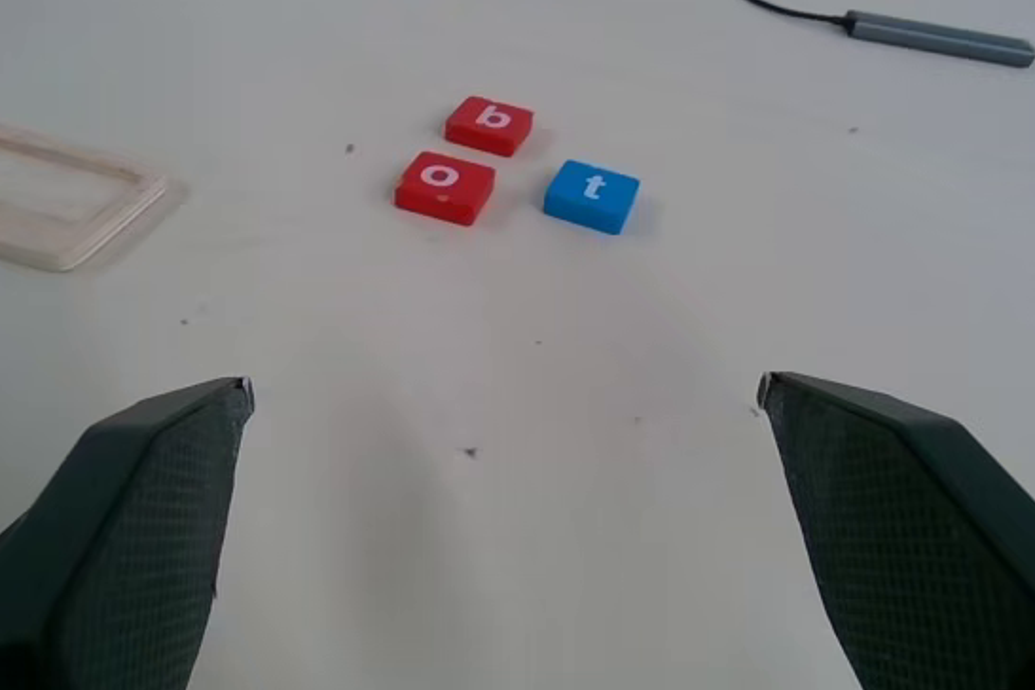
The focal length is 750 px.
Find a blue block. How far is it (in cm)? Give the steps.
Position in the image: (590, 196)
Endpoints: (551, 183), (631, 208)
Size in pixels = sqrt((631 - 551)^2 + (208 - 183)^2) = 84 px
Actual size: about 3.1 cm
Distance from the camera = focal length * actual size / size in pixels = 750 * 3.1 / 84 = 27.7 cm
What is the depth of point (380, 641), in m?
0.155
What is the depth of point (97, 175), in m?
0.285
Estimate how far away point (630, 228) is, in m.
0.285
